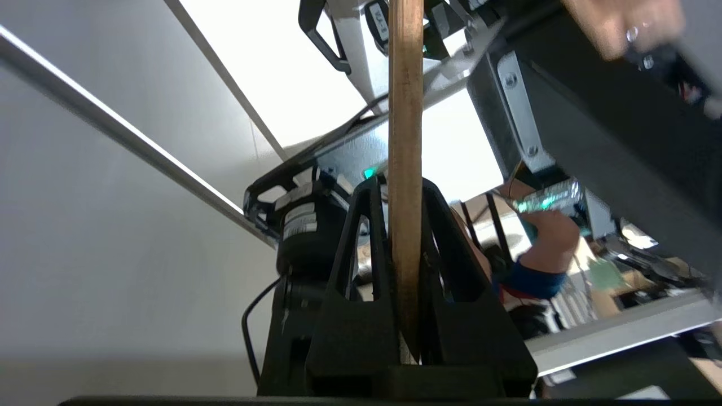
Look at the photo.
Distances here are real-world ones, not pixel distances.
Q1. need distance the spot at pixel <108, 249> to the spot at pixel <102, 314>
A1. 5.8 centimetres

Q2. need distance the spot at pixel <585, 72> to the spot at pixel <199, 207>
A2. 45.3 centimetres

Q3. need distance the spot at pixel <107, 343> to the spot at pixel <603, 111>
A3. 38.9 centimetres

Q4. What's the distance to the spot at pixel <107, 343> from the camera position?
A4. 28.6 centimetres

